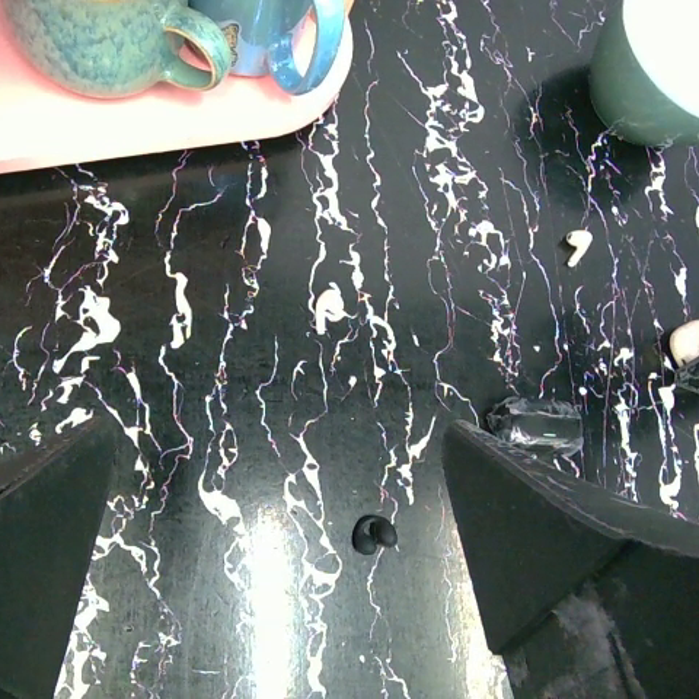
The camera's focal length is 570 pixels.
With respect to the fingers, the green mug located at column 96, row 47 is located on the left.
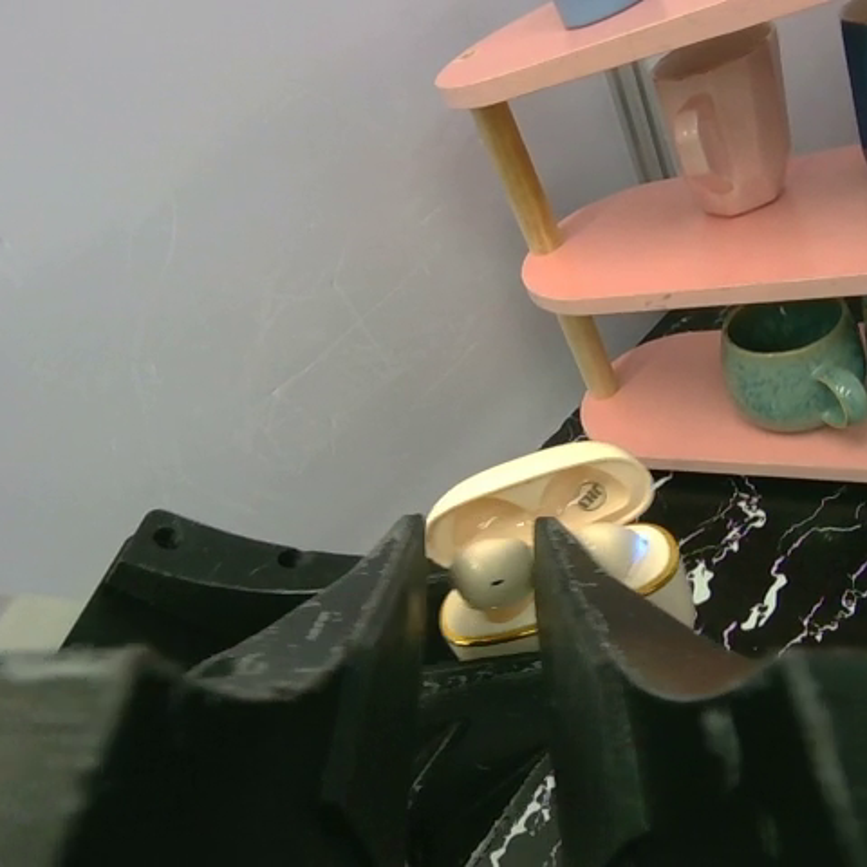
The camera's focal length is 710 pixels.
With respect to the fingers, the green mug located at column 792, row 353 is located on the right.
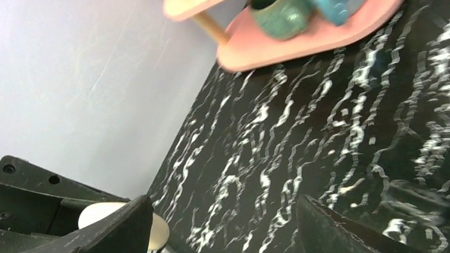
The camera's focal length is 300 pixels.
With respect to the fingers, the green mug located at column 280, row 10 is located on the right.
